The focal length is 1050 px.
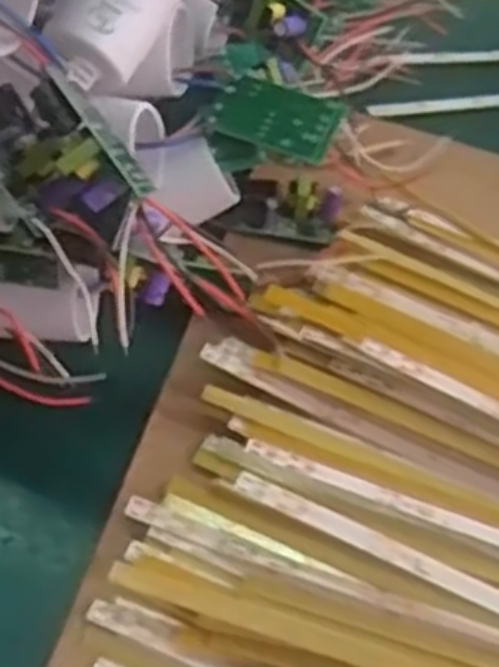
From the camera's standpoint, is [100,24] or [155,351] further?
[155,351]

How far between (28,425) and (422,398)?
11.7cm

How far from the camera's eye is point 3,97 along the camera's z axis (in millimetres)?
267

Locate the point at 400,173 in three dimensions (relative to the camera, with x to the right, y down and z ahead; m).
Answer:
(0.057, -0.061, 0.397)

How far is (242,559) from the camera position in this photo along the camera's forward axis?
0.945 feet

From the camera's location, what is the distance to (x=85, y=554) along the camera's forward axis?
295 mm

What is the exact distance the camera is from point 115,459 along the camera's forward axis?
31.2 centimetres

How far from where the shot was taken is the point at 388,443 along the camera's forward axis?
32.1 cm

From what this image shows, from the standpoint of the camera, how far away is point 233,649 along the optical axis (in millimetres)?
275

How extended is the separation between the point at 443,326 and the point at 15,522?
0.457 feet

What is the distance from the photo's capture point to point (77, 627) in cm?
27.8

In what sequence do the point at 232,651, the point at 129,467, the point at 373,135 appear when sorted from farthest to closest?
the point at 373,135
the point at 129,467
the point at 232,651

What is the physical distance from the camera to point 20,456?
1.015ft

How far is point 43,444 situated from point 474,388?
0.418 feet

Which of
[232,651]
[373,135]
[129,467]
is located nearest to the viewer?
[232,651]

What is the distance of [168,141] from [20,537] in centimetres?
12.3

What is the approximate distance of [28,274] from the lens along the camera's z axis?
0.975 ft

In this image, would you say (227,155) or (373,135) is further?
(373,135)

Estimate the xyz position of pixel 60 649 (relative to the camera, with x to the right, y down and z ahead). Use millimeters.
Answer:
(-49, 81, 274)

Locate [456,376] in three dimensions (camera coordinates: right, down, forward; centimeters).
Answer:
(6.0, 1.2, 31.2)

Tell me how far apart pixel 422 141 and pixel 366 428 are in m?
0.14
